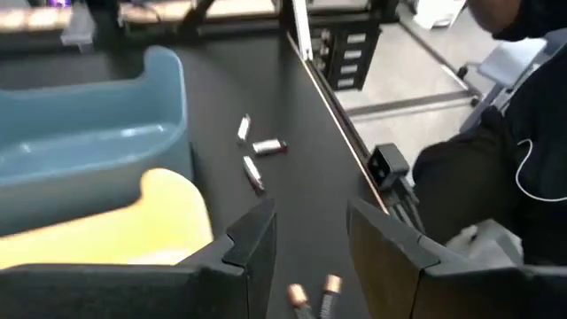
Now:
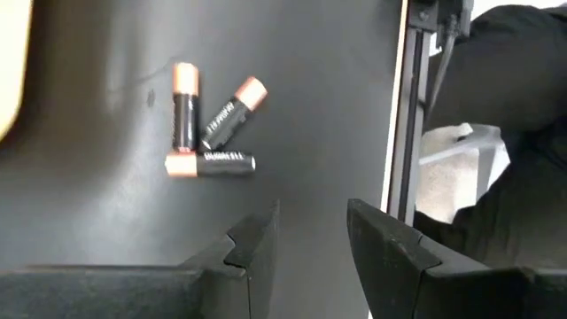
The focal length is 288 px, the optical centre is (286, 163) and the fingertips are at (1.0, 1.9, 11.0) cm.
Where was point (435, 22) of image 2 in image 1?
[398, 199]
